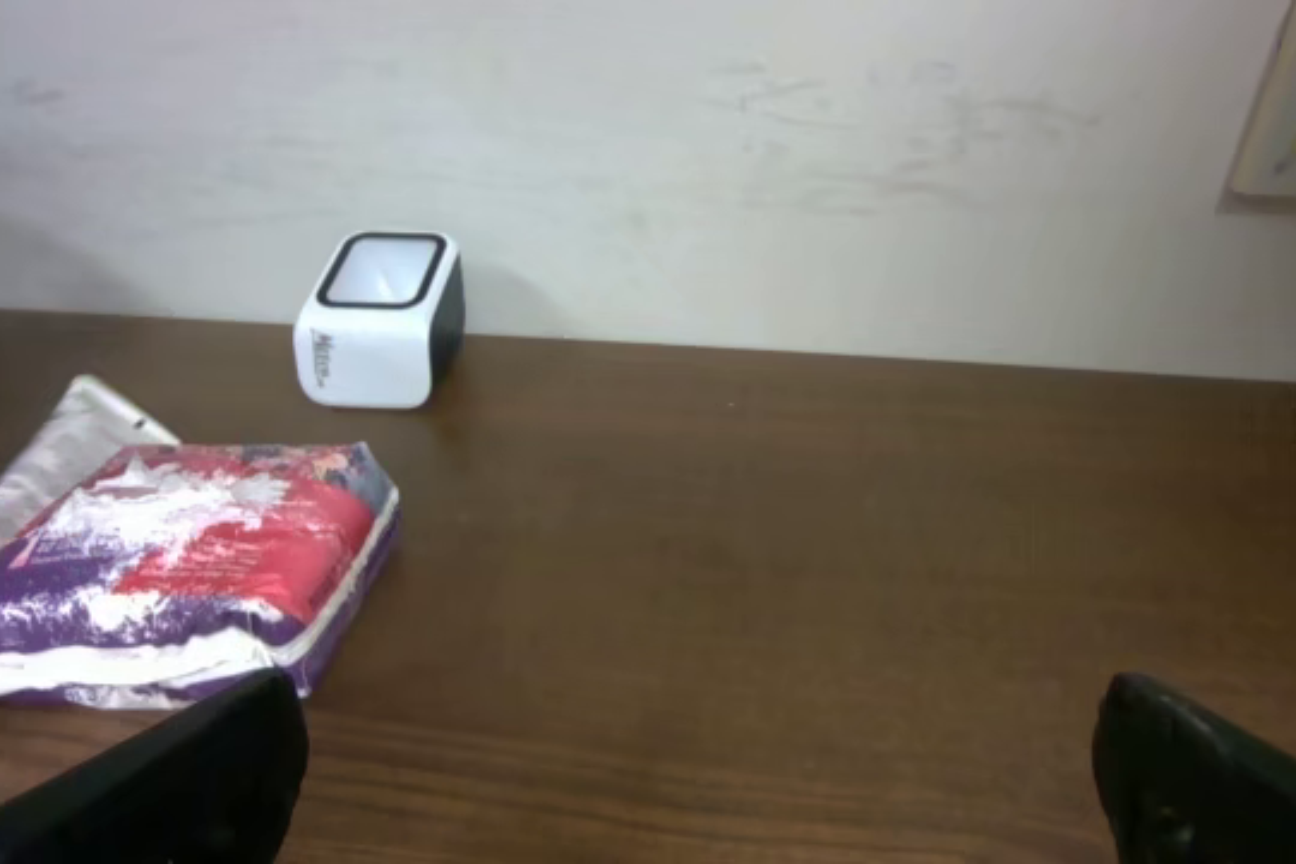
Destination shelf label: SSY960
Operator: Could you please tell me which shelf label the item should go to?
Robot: SSY960
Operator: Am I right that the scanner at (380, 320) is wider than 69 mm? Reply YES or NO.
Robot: YES.
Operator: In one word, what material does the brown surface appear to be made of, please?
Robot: Wood
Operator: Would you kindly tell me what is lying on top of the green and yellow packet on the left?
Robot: The packet is red, purple and white.
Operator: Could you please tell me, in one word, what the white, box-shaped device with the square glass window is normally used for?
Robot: Scanning
